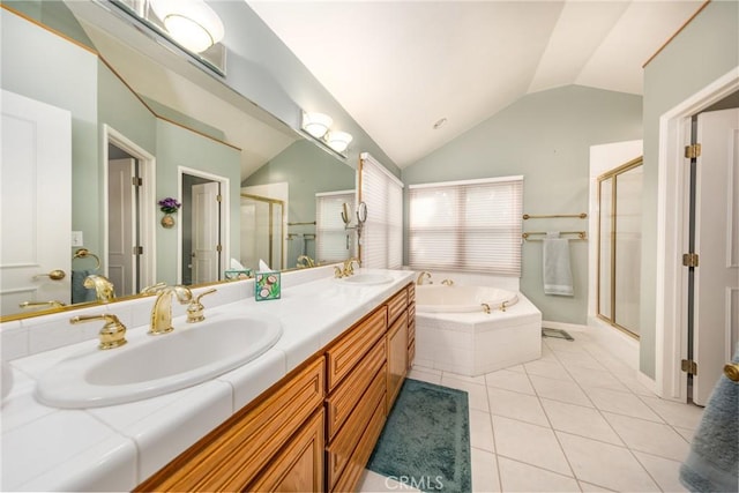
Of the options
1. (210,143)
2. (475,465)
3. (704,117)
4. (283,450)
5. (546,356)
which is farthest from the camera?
(546,356)

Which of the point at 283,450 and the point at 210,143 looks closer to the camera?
the point at 283,450

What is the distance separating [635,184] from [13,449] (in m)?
3.79

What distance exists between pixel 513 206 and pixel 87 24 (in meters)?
3.59

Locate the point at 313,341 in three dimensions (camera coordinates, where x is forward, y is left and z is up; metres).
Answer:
(0.74, 0.16, -0.28)

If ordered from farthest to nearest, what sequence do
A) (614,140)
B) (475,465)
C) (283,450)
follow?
1. (614,140)
2. (475,465)
3. (283,450)

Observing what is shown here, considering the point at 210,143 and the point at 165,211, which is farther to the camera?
the point at 210,143

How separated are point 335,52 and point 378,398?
2037 millimetres

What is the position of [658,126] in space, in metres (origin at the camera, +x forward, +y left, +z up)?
(1.76, -2.00, 0.83)

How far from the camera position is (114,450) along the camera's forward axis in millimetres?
321

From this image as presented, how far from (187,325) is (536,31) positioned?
3.00 m

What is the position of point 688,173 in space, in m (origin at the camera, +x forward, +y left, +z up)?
(1.64, -2.06, 0.47)

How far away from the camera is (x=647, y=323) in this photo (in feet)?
6.23

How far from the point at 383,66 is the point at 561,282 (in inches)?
117

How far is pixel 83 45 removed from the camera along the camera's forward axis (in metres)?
0.70

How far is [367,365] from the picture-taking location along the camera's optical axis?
45.8 inches

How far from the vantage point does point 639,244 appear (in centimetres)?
235

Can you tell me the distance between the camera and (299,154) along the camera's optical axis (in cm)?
163

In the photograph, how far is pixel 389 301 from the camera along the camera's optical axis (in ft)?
4.99

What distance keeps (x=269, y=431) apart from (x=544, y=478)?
4.58ft

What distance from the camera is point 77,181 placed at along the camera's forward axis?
0.68 metres

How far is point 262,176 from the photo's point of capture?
1.32 m

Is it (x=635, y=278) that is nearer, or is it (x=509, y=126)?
(x=635, y=278)
